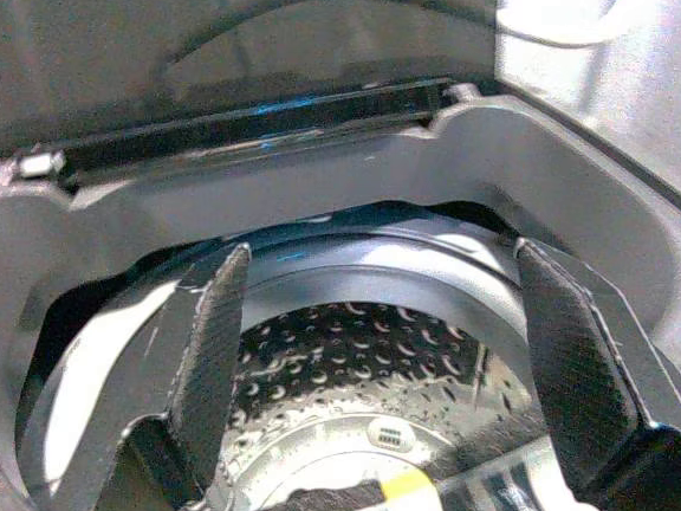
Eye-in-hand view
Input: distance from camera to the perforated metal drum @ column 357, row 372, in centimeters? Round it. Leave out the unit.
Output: 67
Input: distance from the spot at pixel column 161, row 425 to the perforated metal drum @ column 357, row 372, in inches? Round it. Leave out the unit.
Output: 25
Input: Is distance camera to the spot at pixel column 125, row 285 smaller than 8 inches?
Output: nope
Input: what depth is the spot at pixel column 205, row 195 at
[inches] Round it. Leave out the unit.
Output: 15
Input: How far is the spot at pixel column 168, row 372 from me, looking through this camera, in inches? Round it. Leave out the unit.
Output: 3
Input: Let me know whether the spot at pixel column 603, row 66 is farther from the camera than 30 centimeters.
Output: yep
